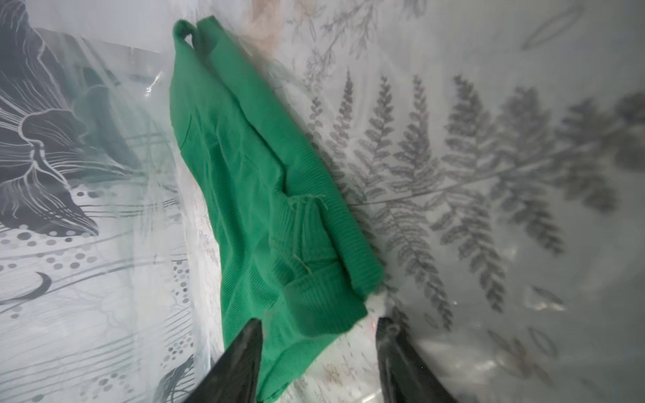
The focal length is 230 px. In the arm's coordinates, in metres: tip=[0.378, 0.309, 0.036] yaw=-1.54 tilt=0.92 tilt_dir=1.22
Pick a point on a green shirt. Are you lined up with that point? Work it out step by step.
Green shirt: pixel (292, 223)
Going straight down, the gripper lands at: (356, 309)
Error right in the image ≈ -0.020 m
Error up in the image ≈ 0.039 m
Image right, in the arm's axes = (cos(yaw), sin(yaw)) = (cos(-1.54), sin(-1.54)) = (0.031, -1.000)
Image up, in the arm's axes = (-sin(yaw), cos(yaw)) = (1.000, 0.031)
Move = error right × image right + error up × image up = -0.020 × (0.031, -1.000) + 0.039 × (1.000, 0.031) = (0.038, 0.021) m
Target = tip + move = (0.378, 0.309) + (0.038, 0.021) = (0.416, 0.330) m
Distance to move = √(0.038² + 0.021²) = 0.043 m
Lined up (within 0.02 m)? 0.043 ≥ 0.02, so no
